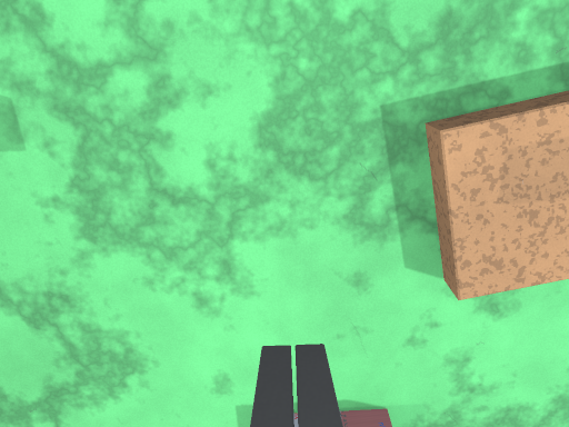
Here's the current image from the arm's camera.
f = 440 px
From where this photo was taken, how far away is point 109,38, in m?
0.178 meters
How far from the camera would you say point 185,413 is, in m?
0.245 meters
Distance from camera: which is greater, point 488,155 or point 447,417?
point 447,417
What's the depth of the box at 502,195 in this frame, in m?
0.180 meters
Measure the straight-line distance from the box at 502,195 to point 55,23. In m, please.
0.192 meters
